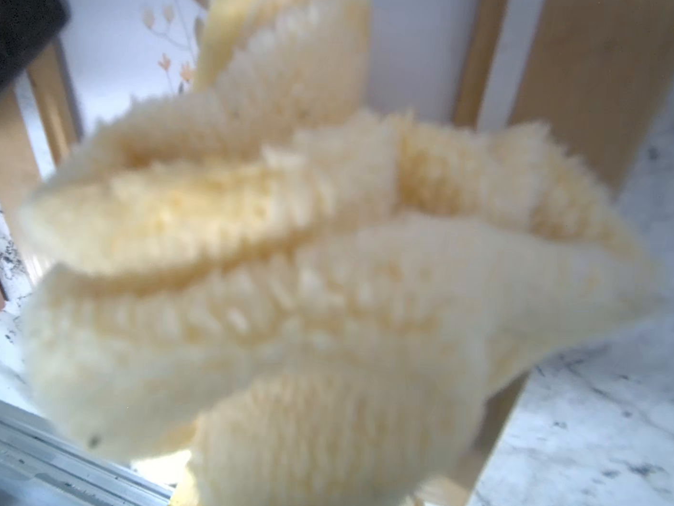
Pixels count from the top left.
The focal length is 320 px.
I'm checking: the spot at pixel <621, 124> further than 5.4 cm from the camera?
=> Yes
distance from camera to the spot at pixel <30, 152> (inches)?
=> 3.6 in
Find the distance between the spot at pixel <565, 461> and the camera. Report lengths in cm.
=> 11.2 cm
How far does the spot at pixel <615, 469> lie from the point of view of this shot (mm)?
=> 109 mm
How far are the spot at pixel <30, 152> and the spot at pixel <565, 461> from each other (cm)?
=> 19.3 cm
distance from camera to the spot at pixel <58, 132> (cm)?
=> 8.8 cm
